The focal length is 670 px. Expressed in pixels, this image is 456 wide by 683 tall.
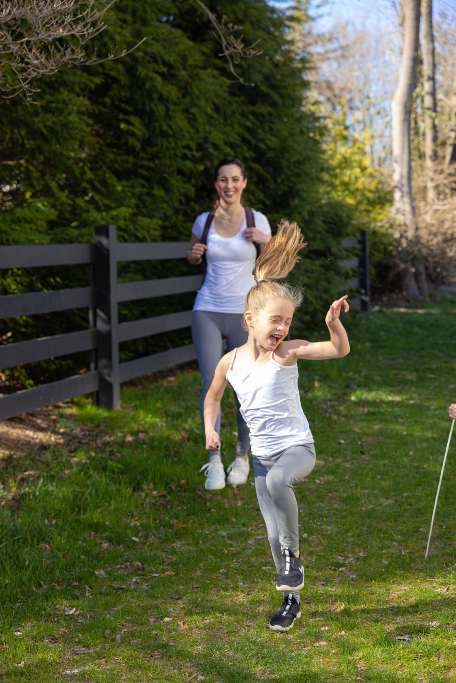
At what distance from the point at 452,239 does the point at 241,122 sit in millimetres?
7492

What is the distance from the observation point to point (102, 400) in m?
6.96

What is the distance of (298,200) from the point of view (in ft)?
34.2

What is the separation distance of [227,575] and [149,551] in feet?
1.80

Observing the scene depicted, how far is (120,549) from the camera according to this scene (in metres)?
4.02

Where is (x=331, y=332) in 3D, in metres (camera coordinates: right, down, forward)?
(0.42, -0.04, 2.73)

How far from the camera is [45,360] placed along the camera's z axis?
24.5ft

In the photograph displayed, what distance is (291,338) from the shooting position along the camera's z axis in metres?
10.8

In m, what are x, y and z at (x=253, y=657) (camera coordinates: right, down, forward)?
(0.11, 1.35, 2.86)

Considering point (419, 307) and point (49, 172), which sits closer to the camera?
point (49, 172)

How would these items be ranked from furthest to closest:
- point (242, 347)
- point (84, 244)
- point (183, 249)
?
point (183, 249) → point (84, 244) → point (242, 347)

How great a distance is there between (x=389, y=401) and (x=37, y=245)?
160 inches

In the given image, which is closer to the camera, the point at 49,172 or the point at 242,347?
the point at 242,347

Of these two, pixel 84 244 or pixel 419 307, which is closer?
pixel 84 244

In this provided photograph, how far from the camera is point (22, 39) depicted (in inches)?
153

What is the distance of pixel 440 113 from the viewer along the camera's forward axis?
674 inches

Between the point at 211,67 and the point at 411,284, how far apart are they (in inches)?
319

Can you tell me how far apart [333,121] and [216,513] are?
1414cm

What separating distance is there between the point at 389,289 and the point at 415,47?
5.54 m

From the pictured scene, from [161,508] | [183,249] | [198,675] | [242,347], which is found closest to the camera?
[198,675]

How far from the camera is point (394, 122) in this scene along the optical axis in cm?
1603

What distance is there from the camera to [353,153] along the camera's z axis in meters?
16.0

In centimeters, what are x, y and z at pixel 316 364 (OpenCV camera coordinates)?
(121, 31, 914)
